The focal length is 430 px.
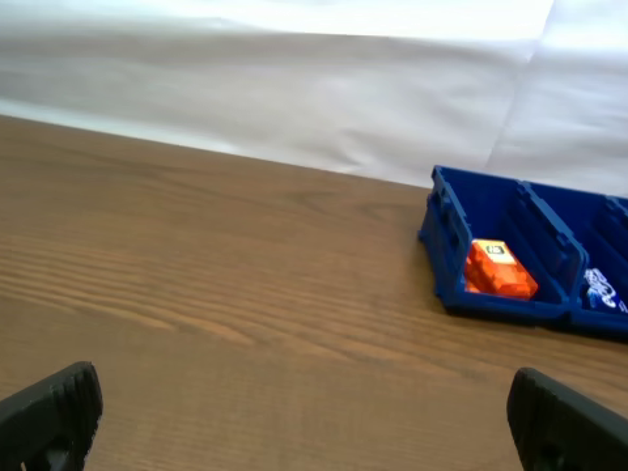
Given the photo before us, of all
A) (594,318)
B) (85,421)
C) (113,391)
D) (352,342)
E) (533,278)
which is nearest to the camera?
(85,421)

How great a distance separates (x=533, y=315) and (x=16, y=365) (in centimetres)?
39.8

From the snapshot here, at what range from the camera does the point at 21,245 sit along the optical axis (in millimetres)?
373

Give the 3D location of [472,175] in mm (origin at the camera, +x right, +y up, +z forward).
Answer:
(174, 65, 473)

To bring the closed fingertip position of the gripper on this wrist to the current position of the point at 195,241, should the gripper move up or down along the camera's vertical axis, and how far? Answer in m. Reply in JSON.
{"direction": "up", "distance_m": 0.030}

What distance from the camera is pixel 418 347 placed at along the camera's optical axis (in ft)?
1.137

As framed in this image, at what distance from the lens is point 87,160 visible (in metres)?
0.531

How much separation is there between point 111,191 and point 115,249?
0.118 meters

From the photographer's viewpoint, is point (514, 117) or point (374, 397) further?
point (514, 117)

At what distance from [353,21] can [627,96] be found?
352 millimetres

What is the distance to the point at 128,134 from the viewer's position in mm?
618

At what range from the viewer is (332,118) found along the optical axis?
58.0 cm

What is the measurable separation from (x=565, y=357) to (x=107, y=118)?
0.632 metres

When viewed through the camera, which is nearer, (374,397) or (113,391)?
(113,391)

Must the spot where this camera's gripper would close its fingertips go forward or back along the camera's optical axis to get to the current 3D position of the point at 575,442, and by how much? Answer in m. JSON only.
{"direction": "back", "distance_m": 0.025}

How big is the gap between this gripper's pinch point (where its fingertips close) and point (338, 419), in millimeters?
201

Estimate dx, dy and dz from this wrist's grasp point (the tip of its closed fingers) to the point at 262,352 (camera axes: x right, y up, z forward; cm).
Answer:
(-3.5, -5.2, 21.9)

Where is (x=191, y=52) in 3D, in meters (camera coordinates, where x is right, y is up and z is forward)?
(-0.162, 0.240, 0.550)

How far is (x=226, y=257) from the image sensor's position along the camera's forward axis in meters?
0.408

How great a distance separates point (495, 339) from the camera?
1.214ft

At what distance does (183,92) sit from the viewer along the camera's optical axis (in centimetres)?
57.8

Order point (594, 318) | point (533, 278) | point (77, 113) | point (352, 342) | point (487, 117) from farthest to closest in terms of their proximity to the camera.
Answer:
point (77, 113)
point (487, 117)
point (533, 278)
point (594, 318)
point (352, 342)

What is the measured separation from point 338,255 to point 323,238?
0.033m

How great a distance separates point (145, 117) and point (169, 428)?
18.84 inches

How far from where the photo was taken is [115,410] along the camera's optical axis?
25.6 centimetres

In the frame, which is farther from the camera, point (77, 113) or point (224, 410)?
point (77, 113)

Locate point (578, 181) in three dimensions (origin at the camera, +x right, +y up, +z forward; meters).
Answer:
(0.367, 0.075, 0.602)
